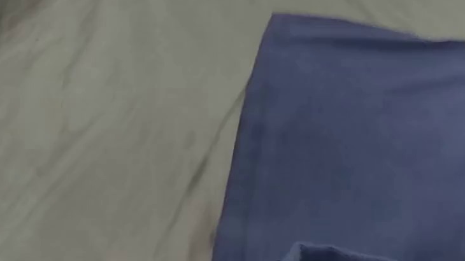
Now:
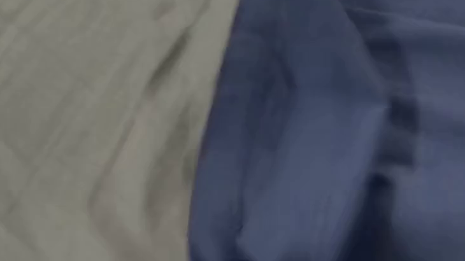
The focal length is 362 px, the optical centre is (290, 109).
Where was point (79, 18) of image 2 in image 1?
[133, 142]
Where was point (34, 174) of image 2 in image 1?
[112, 238]
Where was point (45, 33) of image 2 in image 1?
[108, 149]
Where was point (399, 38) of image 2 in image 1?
[332, 161]
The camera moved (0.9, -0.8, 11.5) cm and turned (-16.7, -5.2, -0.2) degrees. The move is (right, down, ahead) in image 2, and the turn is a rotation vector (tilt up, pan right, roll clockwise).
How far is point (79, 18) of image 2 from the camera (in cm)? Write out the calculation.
In image 1: (133, 142)
Lens distortion: too large to triangulate
Depth by eye: about 16.3 cm
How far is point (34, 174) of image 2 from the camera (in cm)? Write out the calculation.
In image 1: (112, 238)
Lens distortion: too large to triangulate
Depth by eye: about 12.6 cm
